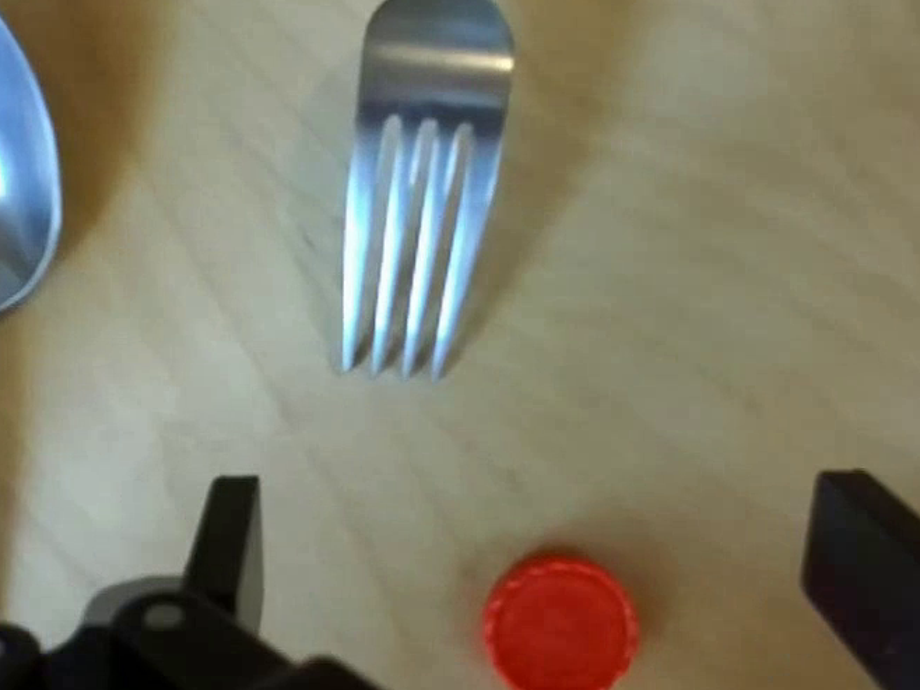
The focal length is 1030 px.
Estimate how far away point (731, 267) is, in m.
0.209
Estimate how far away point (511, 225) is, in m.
0.209
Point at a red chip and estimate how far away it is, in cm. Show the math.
Pixel: (561, 627)
Endpoints: (504, 573), (615, 684)
Size in the image = sqrt((615 - 504)^2 + (684 - 573)^2) = 157 px
Actual size ≈ 3.4 cm
Distance = focal length * actual size / size in the image = 1030 * 3.4 / 157 = 22.3 cm
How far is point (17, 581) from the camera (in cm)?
22.2
